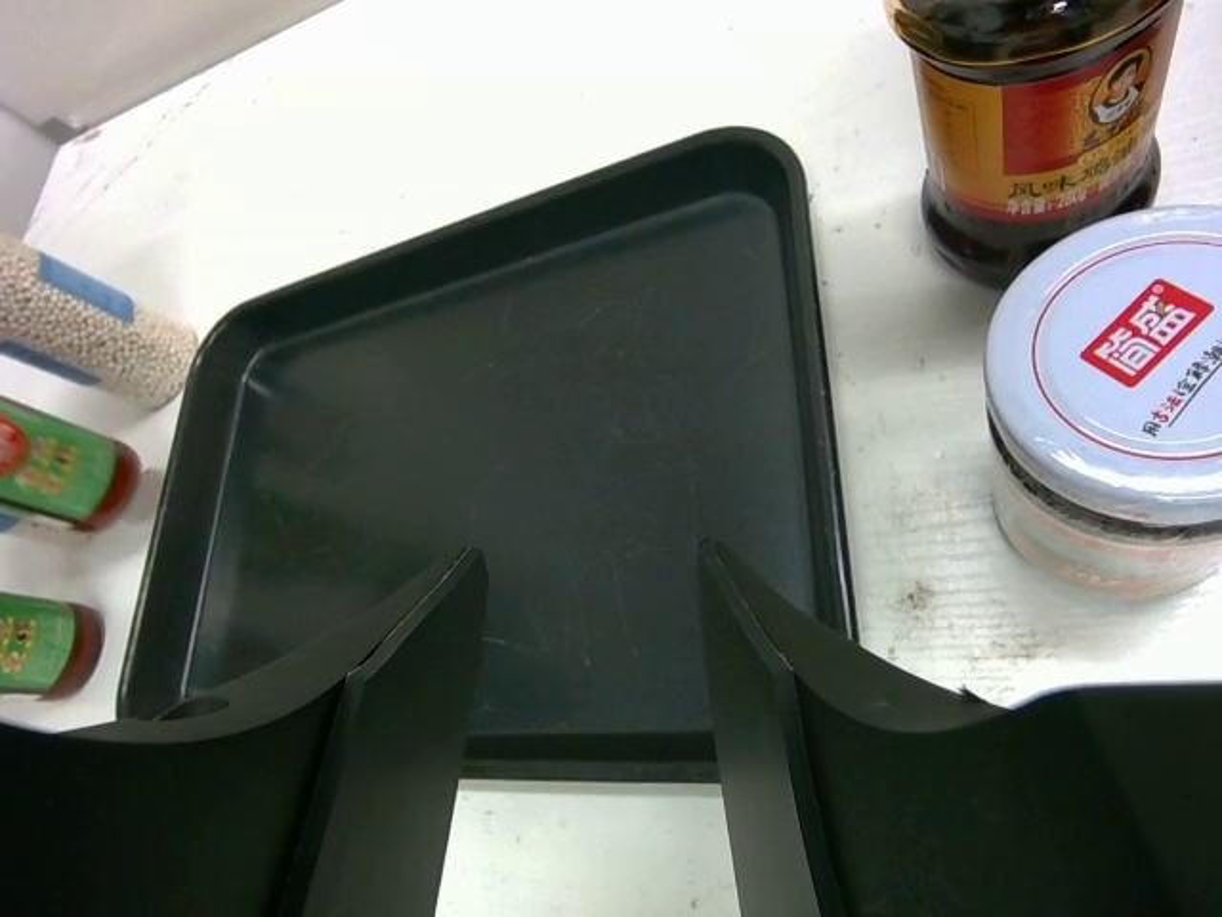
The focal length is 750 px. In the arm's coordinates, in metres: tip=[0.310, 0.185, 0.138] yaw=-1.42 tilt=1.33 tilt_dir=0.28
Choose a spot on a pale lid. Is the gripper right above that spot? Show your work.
Pale lid: at (1119, 354)
Going straight down, the gripper lands at: (770, 655)
Error right in the picture ≈ 0.100 m
Error up in the picture ≈ 0.031 m
Picture right, in the arm's axes = (cos(yaw), sin(yaw)) = (cos(-1.42), sin(-1.42)) = (0.150, -0.989)
Picture up, in the arm's axes = (-sin(yaw), cos(yaw)) = (0.989, 0.150)
Move = error right × picture right + error up × picture up = 0.100 × (0.150, -0.989) + 0.031 × (0.989, 0.150) = (0.046, -0.094) m
New position = tip + move = (0.310, 0.185) + (0.046, -0.094) = (0.356, 0.091) m
Distance to move = √(0.046² + (-0.094)²) = 0.105 m
Lined up (within 0.02 m)? 0.105 ≥ 0.02, so no
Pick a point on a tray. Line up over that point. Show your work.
Tray: at (514, 423)
Going straight down, the gripper lands at: (770, 655)
Error right in the picture ≈ -0.101 m
Error up in the picture ≈ 0.108 m
Picture right, in the arm's axes = (cos(yaw), sin(yaw)) = (cos(-1.42), sin(-1.42)) = (0.150, -0.989)
Picture up, in the arm's axes = (-sin(yaw), cos(yaw)) = (0.989, 0.150)
Move = error right × picture right + error up × picture up = -0.101 × (0.150, -0.989) + 0.108 × (0.989, 0.150) = (0.092, 0.116) m
New position = tip + move = (0.310, 0.185) + (0.092, 0.116) = (0.402, 0.301) m
Distance to move = √(0.092² + 0.116²) = 0.148 m
Lined up to begin with (within 0.02 m)? 0.148 ≥ 0.02, so no
